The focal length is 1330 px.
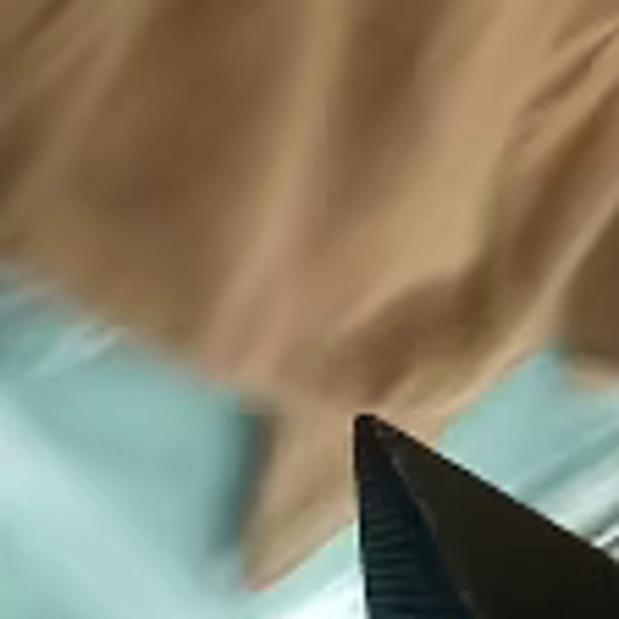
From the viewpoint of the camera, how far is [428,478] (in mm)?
100

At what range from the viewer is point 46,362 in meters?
0.186

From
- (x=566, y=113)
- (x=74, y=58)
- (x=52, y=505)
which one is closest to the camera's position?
(x=74, y=58)

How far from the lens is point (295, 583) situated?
307mm

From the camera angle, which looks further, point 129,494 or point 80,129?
point 129,494

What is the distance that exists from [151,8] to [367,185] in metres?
0.074

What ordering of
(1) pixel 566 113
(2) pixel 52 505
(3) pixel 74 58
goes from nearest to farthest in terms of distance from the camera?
1. (3) pixel 74 58
2. (2) pixel 52 505
3. (1) pixel 566 113

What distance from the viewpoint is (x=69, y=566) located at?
0.223 metres

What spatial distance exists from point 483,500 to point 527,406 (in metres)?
0.275

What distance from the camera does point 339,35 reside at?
0.648 feet

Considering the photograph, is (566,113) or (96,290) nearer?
(96,290)

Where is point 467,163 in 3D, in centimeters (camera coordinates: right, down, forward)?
(3.0, -2.8, 25.3)

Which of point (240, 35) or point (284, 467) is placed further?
point (284, 467)

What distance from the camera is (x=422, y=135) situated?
234 millimetres

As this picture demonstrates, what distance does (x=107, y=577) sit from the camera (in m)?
0.236

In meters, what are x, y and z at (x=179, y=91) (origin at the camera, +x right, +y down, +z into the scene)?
(-0.017, -0.029, 0.176)

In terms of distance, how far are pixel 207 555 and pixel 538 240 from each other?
0.344ft

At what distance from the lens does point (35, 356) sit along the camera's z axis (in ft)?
0.602

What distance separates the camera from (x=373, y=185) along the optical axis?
230 mm

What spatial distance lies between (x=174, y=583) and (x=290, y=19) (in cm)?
12.0

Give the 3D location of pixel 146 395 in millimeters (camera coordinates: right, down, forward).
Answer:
(-26, 14, 211)

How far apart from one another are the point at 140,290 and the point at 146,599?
0.271 feet

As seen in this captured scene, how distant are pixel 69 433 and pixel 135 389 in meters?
0.013
